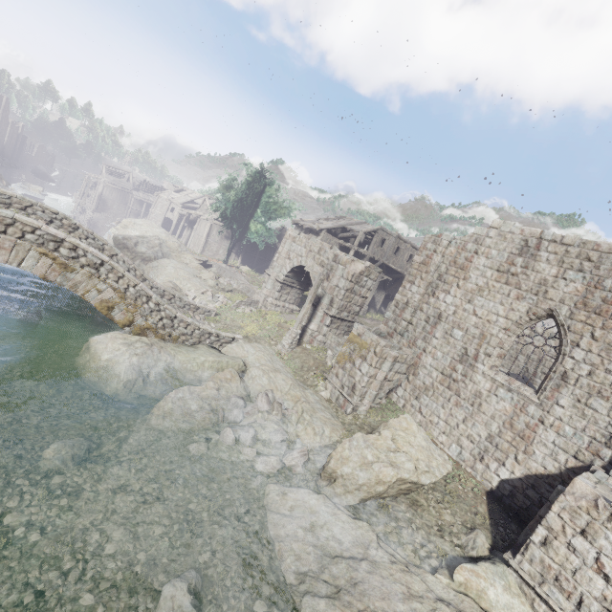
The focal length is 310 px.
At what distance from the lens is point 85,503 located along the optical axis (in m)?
7.40

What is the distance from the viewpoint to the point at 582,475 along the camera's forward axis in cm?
844

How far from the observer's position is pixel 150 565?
6.64 meters

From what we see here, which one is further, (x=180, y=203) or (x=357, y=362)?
(x=180, y=203)

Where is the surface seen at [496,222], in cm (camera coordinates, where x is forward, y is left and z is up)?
(1338, -834, 366)

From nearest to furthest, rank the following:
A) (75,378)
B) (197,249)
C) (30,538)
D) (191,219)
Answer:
(30,538)
(75,378)
(197,249)
(191,219)

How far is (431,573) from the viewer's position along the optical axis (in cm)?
809

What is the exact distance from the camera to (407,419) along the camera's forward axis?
36.0 ft

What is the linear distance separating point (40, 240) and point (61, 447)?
6.83 meters

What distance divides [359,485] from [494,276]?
9951 mm

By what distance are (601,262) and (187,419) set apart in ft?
50.7

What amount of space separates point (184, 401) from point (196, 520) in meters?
4.34

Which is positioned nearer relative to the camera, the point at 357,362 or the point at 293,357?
the point at 357,362

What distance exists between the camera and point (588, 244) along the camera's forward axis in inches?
431

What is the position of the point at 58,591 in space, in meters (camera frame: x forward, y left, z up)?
(5.78, 4.67, -5.39)

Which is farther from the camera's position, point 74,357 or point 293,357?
point 293,357

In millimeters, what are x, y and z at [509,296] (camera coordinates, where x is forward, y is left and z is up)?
(12438, -8259, 369)

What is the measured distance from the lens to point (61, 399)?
10.1 meters

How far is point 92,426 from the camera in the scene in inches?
375

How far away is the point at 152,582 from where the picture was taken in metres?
6.36

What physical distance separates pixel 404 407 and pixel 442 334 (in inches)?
154

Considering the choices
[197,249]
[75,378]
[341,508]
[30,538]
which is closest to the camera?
[30,538]

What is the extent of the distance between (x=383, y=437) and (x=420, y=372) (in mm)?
5275
